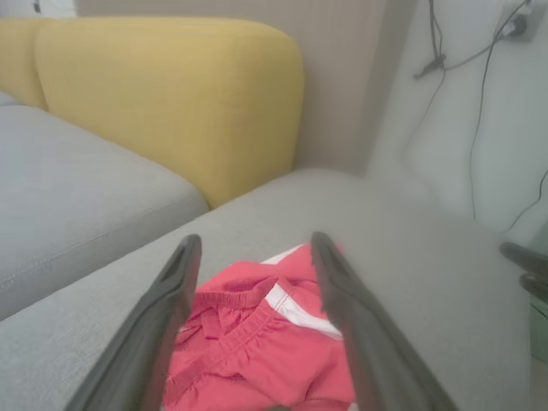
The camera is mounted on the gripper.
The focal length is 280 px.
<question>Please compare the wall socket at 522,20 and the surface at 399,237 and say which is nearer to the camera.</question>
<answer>the surface at 399,237</answer>
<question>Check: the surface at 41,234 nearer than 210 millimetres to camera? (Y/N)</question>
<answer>N</answer>
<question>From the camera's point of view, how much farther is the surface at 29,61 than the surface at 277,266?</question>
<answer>about 781 millimetres</answer>
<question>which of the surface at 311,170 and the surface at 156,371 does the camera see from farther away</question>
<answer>the surface at 311,170</answer>
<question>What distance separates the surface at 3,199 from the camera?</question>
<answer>about 478 millimetres</answer>
